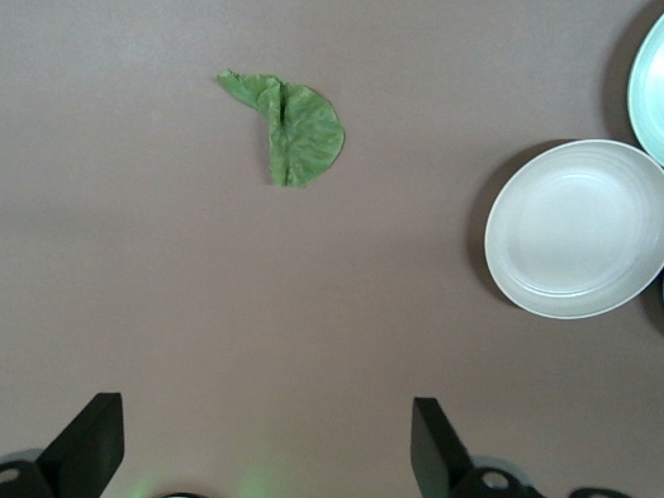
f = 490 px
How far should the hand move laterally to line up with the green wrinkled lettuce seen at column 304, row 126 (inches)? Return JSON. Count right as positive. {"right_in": 0.6}
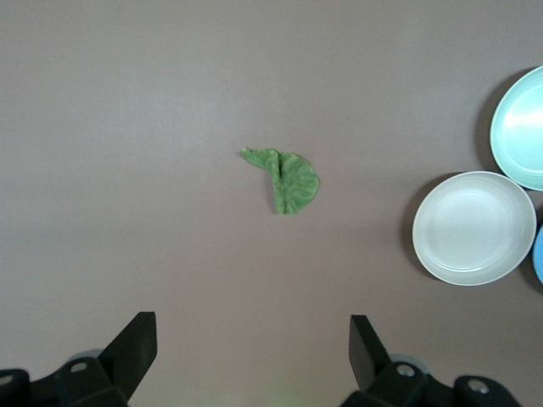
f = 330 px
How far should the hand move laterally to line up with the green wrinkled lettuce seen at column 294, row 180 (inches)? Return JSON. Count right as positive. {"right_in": 1.8}
